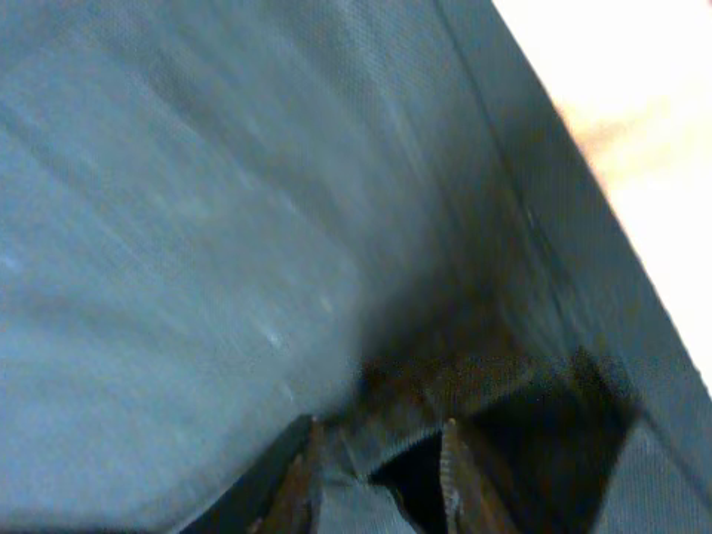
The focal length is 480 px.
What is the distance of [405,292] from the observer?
0.399 ft

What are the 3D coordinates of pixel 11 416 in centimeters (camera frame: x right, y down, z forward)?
(-12.1, 5.3, 17.5)

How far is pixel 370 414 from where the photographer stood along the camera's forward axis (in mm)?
135

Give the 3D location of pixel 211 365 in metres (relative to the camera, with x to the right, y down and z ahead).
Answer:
(-0.042, 0.029, 0.144)

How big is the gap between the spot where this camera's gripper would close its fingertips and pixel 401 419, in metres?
0.04

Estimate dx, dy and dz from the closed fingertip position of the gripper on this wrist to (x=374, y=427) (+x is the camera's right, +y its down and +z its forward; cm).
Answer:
(0.0, 1.1, 4.1)

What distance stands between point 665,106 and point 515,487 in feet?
0.26

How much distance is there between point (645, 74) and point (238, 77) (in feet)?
0.29

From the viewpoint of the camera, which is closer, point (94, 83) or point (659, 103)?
point (659, 103)

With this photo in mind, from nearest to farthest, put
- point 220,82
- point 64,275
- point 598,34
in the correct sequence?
point 598,34 → point 220,82 → point 64,275

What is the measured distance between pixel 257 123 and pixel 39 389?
123mm

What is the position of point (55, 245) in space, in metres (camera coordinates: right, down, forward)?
(-0.089, -0.006, 0.146)

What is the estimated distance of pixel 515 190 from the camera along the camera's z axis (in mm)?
106

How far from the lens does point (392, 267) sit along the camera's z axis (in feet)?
0.40

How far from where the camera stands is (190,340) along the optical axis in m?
0.14

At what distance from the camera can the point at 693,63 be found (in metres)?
0.09

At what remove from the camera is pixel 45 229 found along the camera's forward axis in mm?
145

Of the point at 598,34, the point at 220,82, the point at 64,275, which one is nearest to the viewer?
the point at 598,34

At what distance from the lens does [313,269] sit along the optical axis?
12.6cm

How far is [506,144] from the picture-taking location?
0.10 m

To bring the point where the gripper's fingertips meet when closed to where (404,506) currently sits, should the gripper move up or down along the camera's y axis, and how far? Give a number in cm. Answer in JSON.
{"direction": "down", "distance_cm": 3.5}

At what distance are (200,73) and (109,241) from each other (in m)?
0.06

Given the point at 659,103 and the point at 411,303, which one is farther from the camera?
the point at 411,303

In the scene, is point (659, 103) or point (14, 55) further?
point (14, 55)

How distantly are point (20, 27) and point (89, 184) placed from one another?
4.2 centimetres

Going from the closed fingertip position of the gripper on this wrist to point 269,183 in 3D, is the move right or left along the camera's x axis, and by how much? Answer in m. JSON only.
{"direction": "left", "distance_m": 0.026}

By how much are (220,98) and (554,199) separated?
82mm
